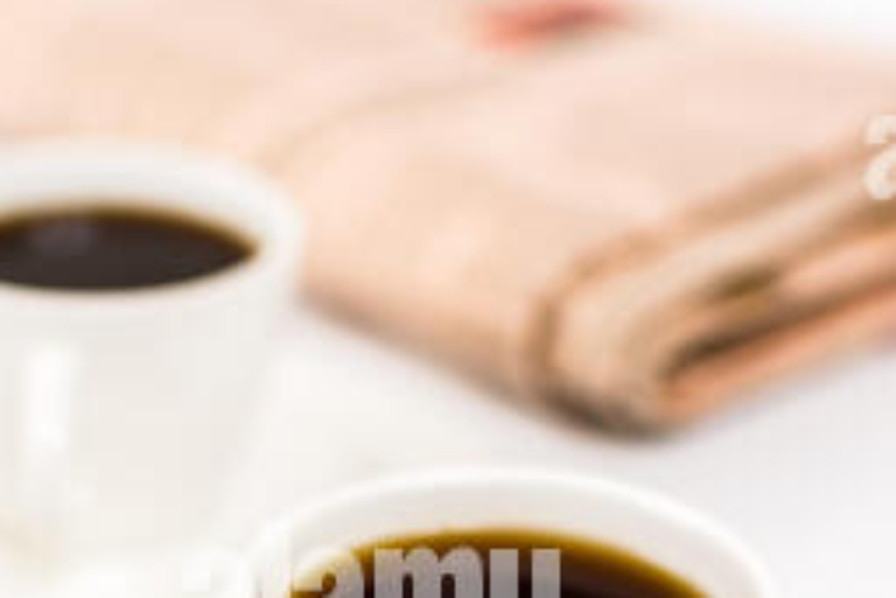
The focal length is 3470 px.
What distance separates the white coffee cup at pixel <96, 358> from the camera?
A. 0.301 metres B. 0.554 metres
B.
